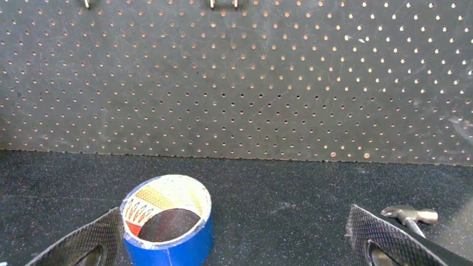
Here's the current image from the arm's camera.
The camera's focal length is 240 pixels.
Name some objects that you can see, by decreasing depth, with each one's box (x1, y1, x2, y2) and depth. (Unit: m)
metal hammer: [381, 205, 438, 238]; 0.269 m
blue tape roll: [120, 175, 213, 266]; 0.216 m

